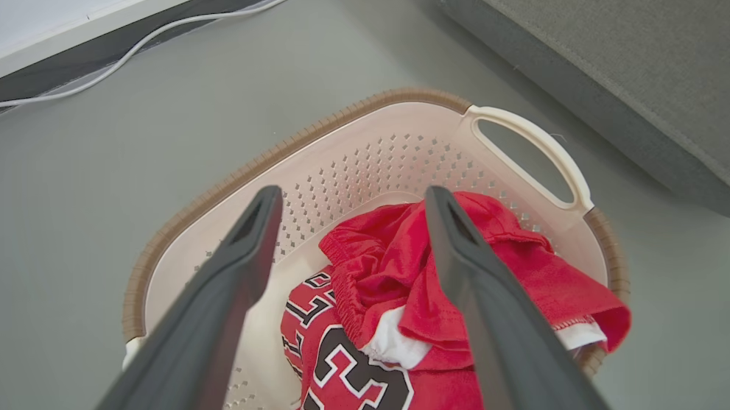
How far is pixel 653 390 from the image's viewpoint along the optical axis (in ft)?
1.02

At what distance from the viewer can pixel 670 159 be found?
32.0 cm

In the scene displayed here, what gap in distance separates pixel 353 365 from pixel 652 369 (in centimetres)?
27.1

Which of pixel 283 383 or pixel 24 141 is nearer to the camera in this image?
pixel 283 383

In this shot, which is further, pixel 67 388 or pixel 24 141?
pixel 24 141

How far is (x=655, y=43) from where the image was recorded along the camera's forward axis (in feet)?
0.91

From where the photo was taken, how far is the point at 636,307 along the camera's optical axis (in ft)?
1.11

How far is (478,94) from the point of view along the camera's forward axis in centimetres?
43.9

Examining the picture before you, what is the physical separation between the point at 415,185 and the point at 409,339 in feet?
0.55

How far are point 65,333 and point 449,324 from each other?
30.9cm

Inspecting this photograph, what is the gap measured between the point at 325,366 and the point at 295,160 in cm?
13.5

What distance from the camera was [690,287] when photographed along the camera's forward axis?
348 mm

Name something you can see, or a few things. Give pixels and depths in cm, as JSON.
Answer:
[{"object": "large grey woven-fabric sofa seat", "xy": [644, 34], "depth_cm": 27.9}]

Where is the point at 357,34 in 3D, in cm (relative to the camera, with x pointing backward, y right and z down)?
(-46.9, -1.0, -23.1)

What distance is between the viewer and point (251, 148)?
0.38 m

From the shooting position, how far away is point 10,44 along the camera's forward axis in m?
0.34

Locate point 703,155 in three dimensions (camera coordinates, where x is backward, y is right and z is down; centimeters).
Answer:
(-29.1, 27.1, -3.9)

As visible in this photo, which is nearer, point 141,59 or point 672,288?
point 672,288
